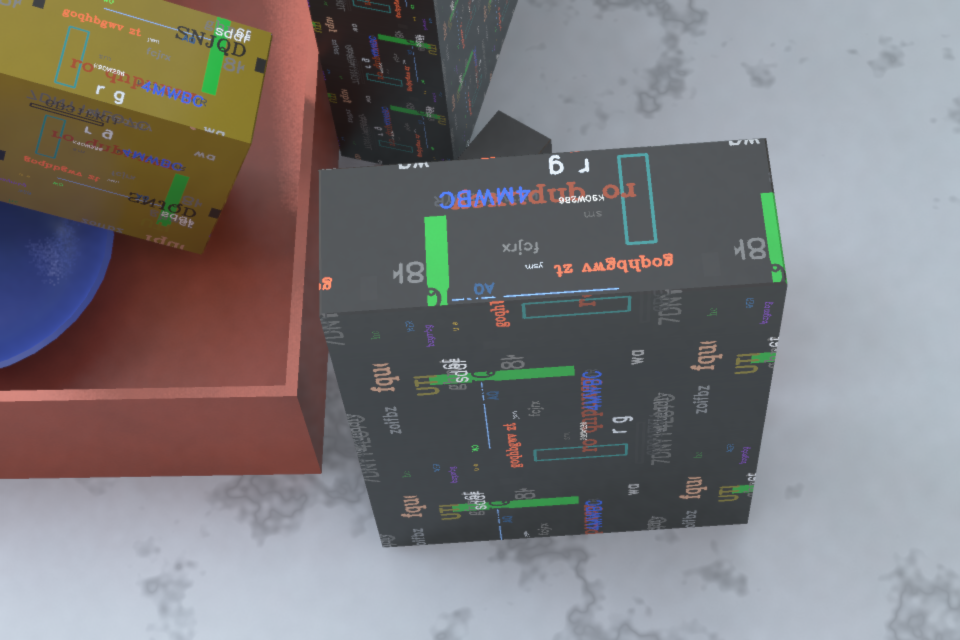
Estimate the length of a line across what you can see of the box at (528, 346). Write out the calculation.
Physical size ≈ 15.3 cm
Edge pixels: (332, 361), (779, 329)
Size in pixels = √((779 - 332)² + (361 - 329)²) = 448 px
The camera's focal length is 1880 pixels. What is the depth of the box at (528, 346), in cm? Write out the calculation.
Distance = focal length × physical size / size in pixels = 1880 × 15.3 / 448 = 64.2 cm
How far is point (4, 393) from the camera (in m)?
0.757
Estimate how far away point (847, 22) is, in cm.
91.4
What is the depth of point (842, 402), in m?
0.816
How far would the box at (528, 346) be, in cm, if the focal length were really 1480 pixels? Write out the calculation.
Distance = focal length × physical size / size in pixels = 1480 × 15.3 / 448 = 50.5 cm
